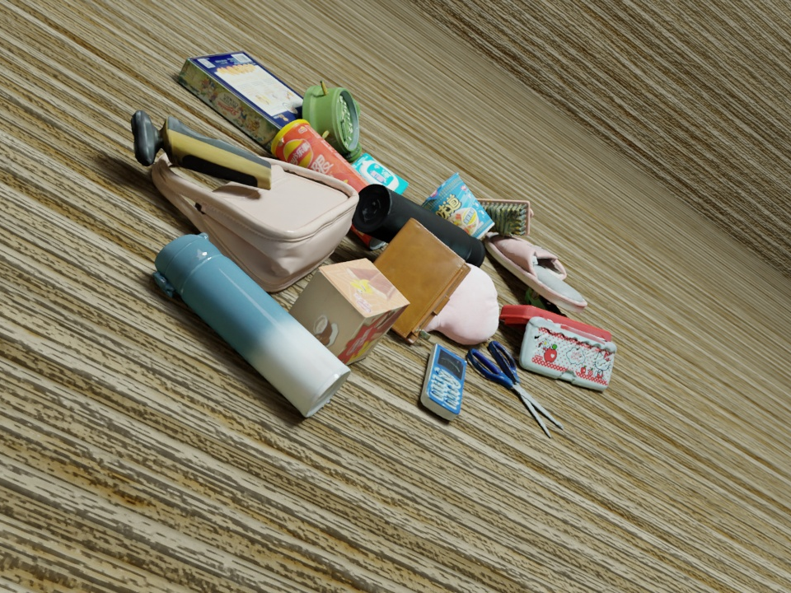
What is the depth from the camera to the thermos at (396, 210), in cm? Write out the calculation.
Opposite edges: (357, 202), (483, 260)
True span across the view ≈ 19.7 cm
Apparent span = √((483 − 357)² + (260 − 202)²) = 139 px
Focal length ≈ 760 px
Depth = focal length × true span ÷ apparent span = 760 × 19.7 ÷ 139 = 107.7 cm
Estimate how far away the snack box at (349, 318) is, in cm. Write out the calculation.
Opposite edges: (314, 273), (383, 335)
True span across the view ≈ 10.3 cm
Apparent span = √((383 − 314)² + (335 − 273)²) = 93 px
Depth = focal length × true span ÷ apparent span = 760 × 10.3 ÷ 93 = 84.2 cm
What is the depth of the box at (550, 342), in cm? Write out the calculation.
Opposite edges: (499, 318), (614, 357)
True span across the view ≈ 19.1 cm
Apparent span = √((614 − 499)² + (357 − 318)²) = 121 px
Depth = focal length × true span ÷ apparent span = 760 × 19.1 ÷ 121 = 120.0 cm
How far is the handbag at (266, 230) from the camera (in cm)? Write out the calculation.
Opposite edges: (159, 191), (356, 191)
True span across the view ≈ 23.9 cm
Apparent span = 356 − 159 = 197 px
Depth = focal length × true span ÷ apparent span = 760 × 23.9 ÷ 197 = 92.2 cm
